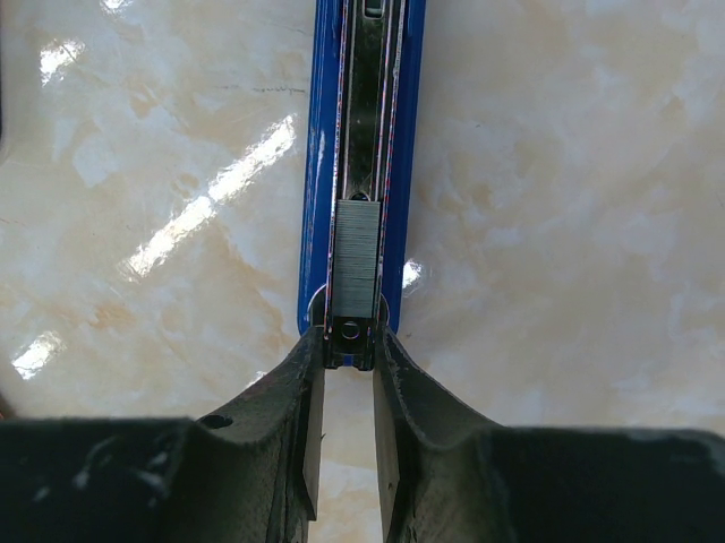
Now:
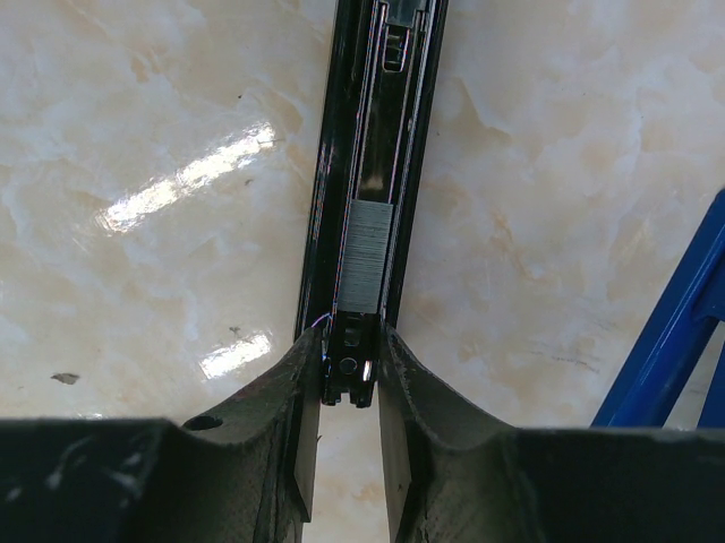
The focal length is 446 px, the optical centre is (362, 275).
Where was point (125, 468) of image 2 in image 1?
on the gripper
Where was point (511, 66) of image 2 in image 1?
out of view
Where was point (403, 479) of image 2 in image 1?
on the gripper
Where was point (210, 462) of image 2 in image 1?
on the gripper
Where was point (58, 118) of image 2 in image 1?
out of view
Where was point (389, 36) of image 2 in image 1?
out of view
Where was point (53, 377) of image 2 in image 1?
out of view
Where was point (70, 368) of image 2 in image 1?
out of view
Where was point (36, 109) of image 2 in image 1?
out of view
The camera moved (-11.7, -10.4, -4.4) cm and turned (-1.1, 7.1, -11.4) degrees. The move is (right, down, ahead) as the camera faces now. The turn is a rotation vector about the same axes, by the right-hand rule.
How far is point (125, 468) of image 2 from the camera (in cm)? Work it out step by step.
Same point in image 1: it moves with the camera, so can't triangulate
Depth by eye ≈ 3.1 cm
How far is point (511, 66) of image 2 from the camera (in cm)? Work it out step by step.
Same point in image 1: out of view, so can't triangulate
Depth by eye ≈ 14.4 cm
